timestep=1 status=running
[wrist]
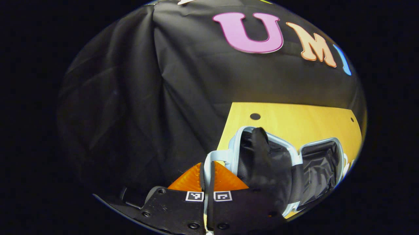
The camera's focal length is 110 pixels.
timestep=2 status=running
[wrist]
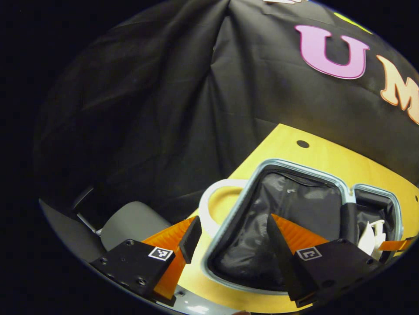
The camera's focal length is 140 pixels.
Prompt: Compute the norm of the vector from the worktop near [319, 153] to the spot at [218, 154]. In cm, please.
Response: 58.9 cm

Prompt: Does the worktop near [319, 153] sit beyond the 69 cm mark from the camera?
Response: nope

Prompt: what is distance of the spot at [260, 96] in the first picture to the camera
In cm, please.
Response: 41.9 cm

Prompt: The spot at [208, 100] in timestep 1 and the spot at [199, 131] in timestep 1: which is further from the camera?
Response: the spot at [199, 131] in timestep 1

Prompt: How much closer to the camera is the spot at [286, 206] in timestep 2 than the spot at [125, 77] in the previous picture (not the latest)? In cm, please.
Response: 12.6 cm

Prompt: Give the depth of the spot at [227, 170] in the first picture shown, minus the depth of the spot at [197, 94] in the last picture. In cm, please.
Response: -50.0 cm

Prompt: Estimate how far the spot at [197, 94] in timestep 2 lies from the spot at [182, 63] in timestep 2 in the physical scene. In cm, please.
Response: 19.5 cm

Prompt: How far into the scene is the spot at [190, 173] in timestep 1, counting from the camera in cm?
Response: 10.2 cm

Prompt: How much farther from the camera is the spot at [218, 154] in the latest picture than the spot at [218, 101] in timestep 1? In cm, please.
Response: 34.6 cm

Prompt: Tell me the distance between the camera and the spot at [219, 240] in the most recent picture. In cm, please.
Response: 16.2 cm

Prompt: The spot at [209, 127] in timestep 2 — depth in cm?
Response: 73.3 cm

